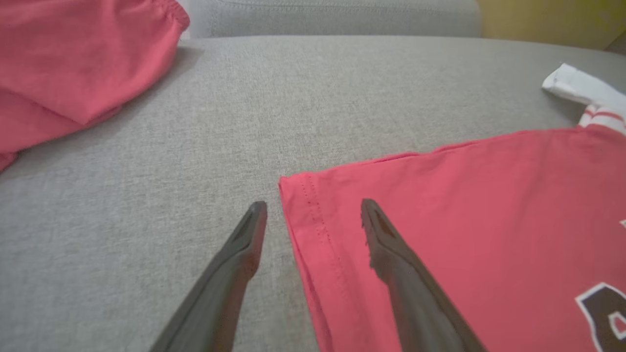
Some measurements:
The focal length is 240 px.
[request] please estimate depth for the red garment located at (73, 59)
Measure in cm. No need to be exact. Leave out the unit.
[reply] 14
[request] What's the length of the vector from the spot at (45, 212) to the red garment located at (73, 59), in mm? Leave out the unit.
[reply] 97
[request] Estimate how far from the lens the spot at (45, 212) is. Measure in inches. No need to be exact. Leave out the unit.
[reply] 5
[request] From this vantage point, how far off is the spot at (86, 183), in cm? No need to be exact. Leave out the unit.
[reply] 13
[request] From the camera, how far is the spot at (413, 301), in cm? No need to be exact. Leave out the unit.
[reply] 6
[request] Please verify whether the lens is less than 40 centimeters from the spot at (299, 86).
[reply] yes
